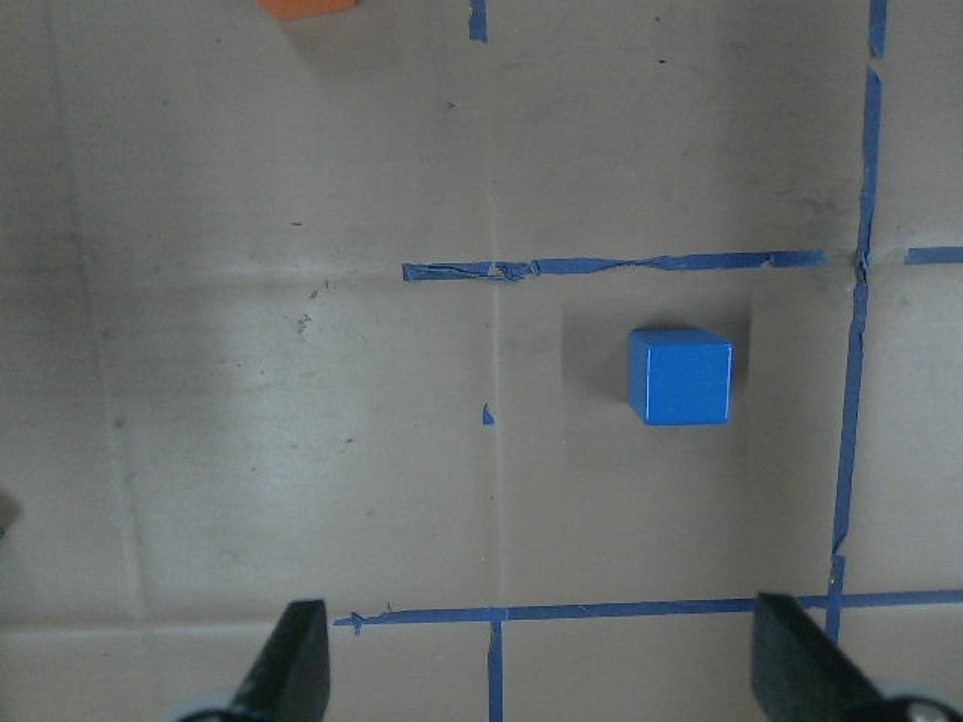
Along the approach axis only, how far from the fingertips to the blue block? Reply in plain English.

Approx. 0.246 metres.

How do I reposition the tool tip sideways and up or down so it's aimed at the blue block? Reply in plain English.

I'd say 0.100 metres right and 0.026 metres up.

